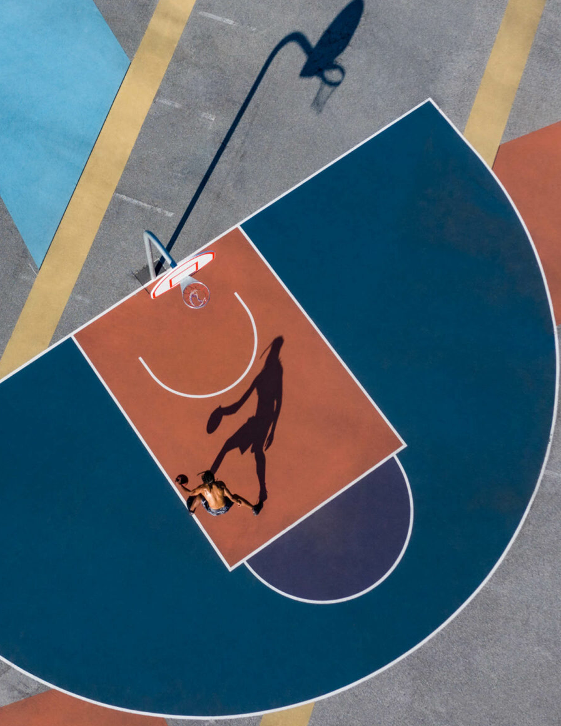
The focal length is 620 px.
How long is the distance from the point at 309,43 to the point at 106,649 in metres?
13.5

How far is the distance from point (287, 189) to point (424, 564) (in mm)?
8285

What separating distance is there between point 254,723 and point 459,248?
34.3ft

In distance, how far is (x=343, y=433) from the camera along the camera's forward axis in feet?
41.1

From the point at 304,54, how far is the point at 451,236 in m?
5.27

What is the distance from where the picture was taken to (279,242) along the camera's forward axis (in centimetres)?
1307

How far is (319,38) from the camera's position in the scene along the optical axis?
45.3 feet

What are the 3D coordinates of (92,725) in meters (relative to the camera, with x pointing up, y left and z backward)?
(-7.05, 3.65, -11.94)

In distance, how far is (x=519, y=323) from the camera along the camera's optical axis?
12.9 m

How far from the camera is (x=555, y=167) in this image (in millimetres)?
13520

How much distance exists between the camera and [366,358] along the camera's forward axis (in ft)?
41.7

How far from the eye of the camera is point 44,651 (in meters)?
12.0

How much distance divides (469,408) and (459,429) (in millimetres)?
498

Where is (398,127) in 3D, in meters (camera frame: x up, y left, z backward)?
(5.18, -2.58, -13.53)

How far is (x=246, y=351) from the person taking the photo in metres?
12.7

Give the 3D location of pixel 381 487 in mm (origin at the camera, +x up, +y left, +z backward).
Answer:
(-2510, -2043, -12415)

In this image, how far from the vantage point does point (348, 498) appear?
12372mm

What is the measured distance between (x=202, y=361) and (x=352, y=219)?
439 cm
